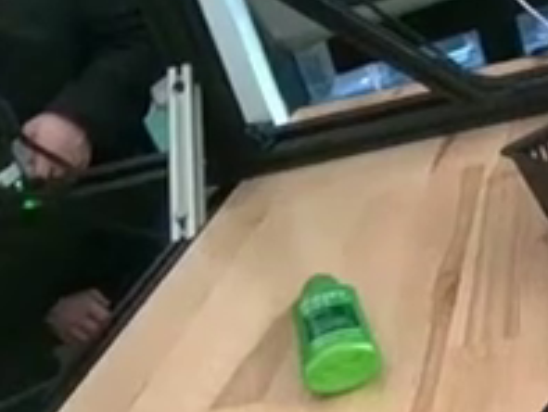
Tell me how far into the scene the spot at (287,271) sits, measured from the camera.
A: 1.107m
B: 0.640m
=> B
Let me check the distance from the spot at (65,385) to the spot at (354,332).
A: 0.055m
B: 0.214m
C: 0.109m
D: 0.422m
=> B
Given the spot at (432,54) and the spot at (65,385), return the one closer to the camera.
A: the spot at (65,385)
B: the spot at (432,54)
=> A
closest to cam between the spot at (541,98) and the spot at (171,329)?
A: the spot at (171,329)
B: the spot at (541,98)
=> A
